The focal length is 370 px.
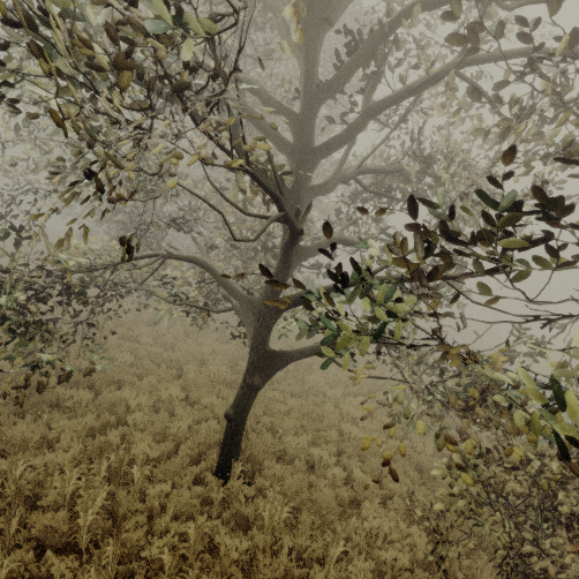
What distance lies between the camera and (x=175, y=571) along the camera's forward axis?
465 cm

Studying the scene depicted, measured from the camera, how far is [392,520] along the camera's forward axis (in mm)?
6564

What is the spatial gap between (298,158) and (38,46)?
4530mm

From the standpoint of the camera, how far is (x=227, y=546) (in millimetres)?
4937

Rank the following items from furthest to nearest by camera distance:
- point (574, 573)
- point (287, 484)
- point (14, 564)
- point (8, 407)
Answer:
1. point (8, 407)
2. point (287, 484)
3. point (574, 573)
4. point (14, 564)

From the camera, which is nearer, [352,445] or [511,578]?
[511,578]

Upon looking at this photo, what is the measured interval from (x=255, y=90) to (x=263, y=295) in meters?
3.65

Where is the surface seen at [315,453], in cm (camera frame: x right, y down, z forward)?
(57, 366, 790)

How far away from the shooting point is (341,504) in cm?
713

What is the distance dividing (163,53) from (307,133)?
429cm

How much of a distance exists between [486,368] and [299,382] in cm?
911

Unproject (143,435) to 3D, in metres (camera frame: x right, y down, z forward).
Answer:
(-3.00, 3.02, 7.30)

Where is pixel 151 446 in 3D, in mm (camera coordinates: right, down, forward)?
(-2793, 3206, 7164)

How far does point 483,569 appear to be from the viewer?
5.87m

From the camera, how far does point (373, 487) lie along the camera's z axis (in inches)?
290

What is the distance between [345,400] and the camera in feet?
38.7

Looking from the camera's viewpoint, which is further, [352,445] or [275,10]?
[352,445]

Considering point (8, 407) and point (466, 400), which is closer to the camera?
point (466, 400)

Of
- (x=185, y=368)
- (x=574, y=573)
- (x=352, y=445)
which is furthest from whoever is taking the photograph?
(x=185, y=368)

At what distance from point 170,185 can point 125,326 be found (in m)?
14.0

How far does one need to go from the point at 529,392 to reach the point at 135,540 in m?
5.38

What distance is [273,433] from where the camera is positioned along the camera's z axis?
9.38 metres

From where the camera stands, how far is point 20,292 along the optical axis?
6292 millimetres
